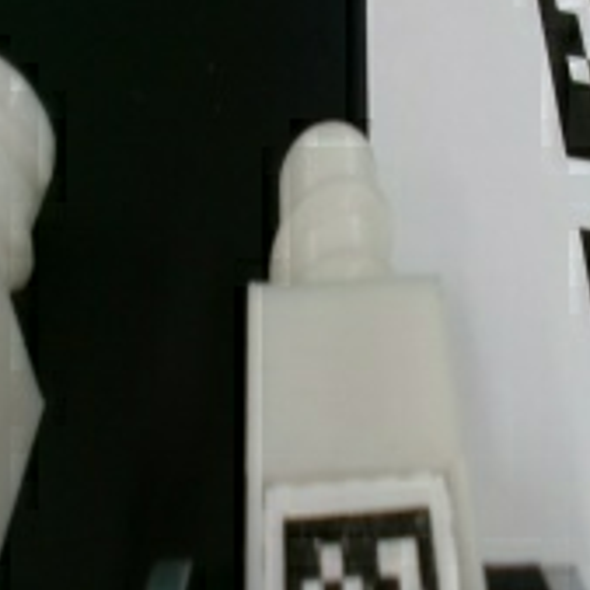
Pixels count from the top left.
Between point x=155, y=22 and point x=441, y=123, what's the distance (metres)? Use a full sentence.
The distance of point x=155, y=22 from point x=441, y=123 is about 0.078 m.

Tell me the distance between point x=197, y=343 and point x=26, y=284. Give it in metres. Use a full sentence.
The Euclidean distance from point x=197, y=343 to point x=26, y=284 measures 0.037 m.

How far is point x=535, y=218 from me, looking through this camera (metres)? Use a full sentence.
In camera coordinates, point x=535, y=218 has a depth of 0.135 m.

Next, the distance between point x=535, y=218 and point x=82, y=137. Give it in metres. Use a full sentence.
The direct distance between point x=535, y=218 and point x=82, y=137 works out to 0.111 m.

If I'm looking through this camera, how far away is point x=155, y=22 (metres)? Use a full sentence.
The distance from the camera to point x=155, y=22 is 0.152 m.

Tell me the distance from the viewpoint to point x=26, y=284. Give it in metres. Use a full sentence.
The distance between the lens and point x=26, y=284 is 0.120 m.

